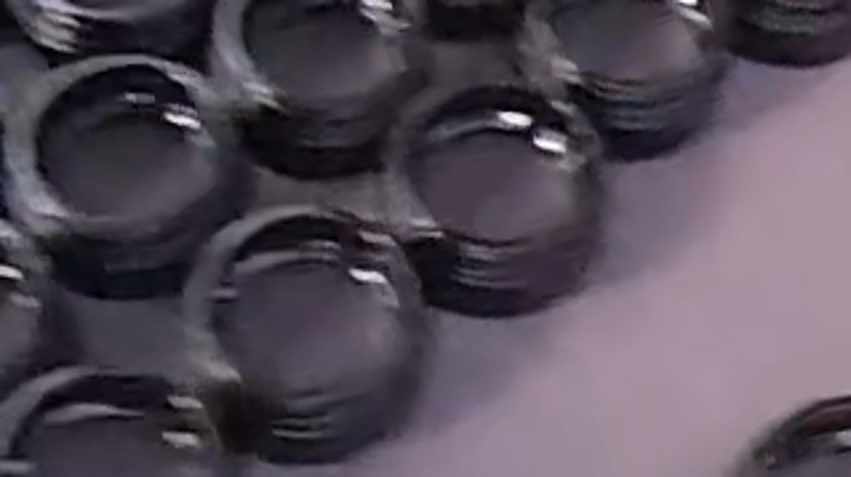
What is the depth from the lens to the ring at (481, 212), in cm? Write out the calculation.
Opposite edges: (495, 80), (495, 317)
Physical span across the line of sight ≈ 7.1 cm
Span in pixels = 317 − 80 = 237 px
Focal length ≈ 1530 px
Distance = focal length × physical span / span in pixels = 1530 × 7.1 / 237 = 45.8 cm
